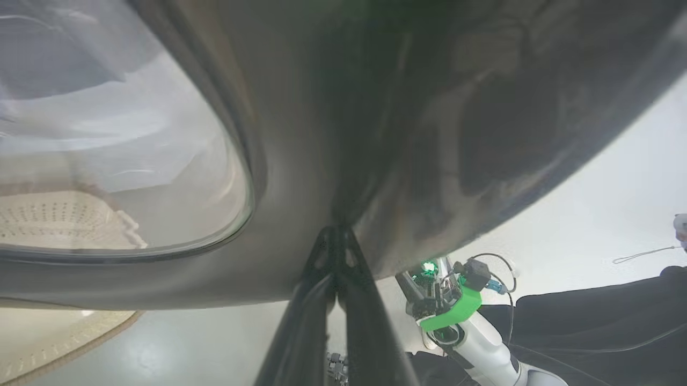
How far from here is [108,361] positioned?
1.350 feet

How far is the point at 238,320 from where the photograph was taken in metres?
0.59

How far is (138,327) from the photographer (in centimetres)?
46.2

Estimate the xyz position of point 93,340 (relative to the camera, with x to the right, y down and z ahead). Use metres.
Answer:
(-0.416, 0.251, 0.408)

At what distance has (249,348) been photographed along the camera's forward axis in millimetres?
576

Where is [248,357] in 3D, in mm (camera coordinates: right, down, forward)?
(-212, 373, 567)

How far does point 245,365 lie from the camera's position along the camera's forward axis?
1.825 feet

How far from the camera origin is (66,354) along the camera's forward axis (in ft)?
1.24

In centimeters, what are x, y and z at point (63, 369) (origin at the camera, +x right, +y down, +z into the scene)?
(-43.2, 27.6, 36.6)

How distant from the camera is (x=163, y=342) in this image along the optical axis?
47.7 cm

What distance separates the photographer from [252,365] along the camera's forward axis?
57.3 centimetres

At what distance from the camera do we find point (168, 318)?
499 millimetres
